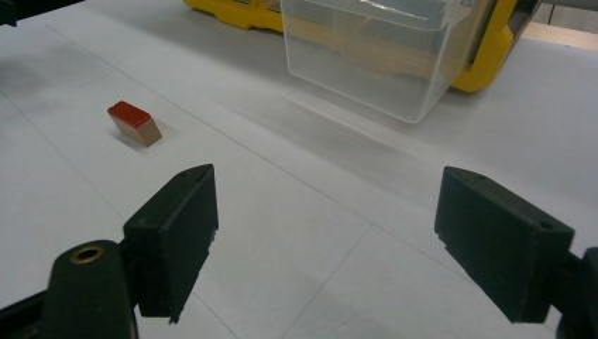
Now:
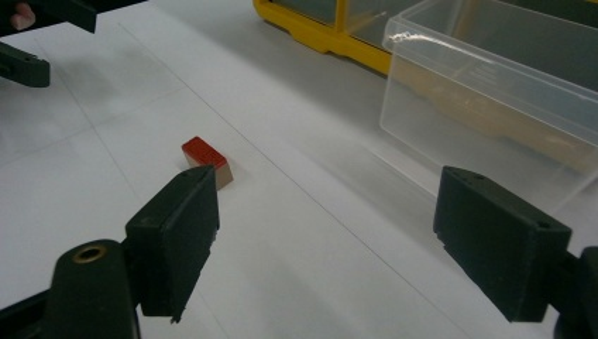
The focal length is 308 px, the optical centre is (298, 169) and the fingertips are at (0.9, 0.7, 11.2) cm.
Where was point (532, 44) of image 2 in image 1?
out of view
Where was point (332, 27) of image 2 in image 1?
[249, 3]
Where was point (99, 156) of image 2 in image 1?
[30, 136]
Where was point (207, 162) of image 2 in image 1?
[132, 119]
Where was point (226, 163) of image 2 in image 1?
[151, 120]
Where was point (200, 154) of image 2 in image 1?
[125, 114]
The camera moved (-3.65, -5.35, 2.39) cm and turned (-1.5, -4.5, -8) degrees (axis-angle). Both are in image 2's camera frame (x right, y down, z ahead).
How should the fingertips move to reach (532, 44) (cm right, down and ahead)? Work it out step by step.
Same point in image 1: out of view, so can't triangulate
Depth ≈ 18.1 cm
Right of the camera ≈ 13.9 cm
Down from the camera ≈ -7.4 cm
Offset = (right, down, depth) - fingertips = (13.9, -7.4, 18.1) - (0.9, 0.7, 11.2) = (13.0, -8.1, 6.9) cm
Between the fingers? no
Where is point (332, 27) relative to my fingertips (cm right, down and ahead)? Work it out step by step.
Same point in image 1: (249, 3)
Lens distortion: small
Corrected for the turn = (249, 3) rotated by (1.5, 4.5, 8) degrees = (297, -10)
Parallax in y = -10 - 27 = -37 px
Pixels from centre = -10 - 169 = -179 px
Depth = (focal length × move down - pixels from centre × move ahead) / parallax = (308 × (-5.35) - (-179) × 2.39) / (-37) = (-1647.8 - (-427.81)) / (-37) = -1219.99 / (-37) = 33.0 cm
Right of the camera = (x - centre x) × depth / focal length = (332 - 298) × 33.0 / 308 = 3.6 cm
Down from the camera = (y - centre y) × depth / focal length = (27 - 169) × 33.0 / 308 = -15.2 cm
Offset = (right, down, depth) - fingertips = (3.6, -15.2, 33.0) - (0.9, 0.7, 11.2) = (2.7, -15.9, 21.8) cm
Between the fingers? no
